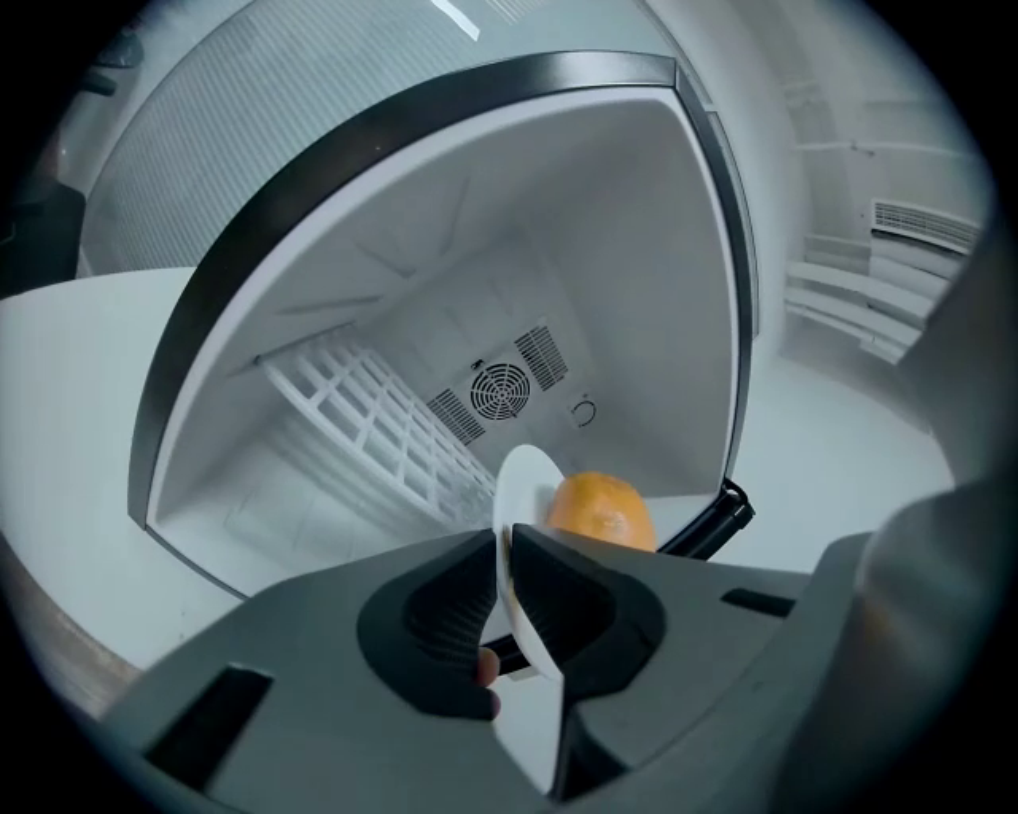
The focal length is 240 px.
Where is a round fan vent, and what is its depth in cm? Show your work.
Position in the image: (497, 388)
Opposite edges: (492, 420), (507, 363)
Span in pixels = sqrt((507 - 492)^2 + (420 - 363)^2) = 59 px
Real span: about 8.0 cm
Depth = focal length * real span / span in pixels = 240 * 8.0 / 59 = 32.5 cm
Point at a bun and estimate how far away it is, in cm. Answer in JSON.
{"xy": [598, 514], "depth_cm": 12.6}
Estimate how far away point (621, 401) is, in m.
0.340
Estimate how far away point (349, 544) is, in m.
0.228
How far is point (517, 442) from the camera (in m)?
0.361
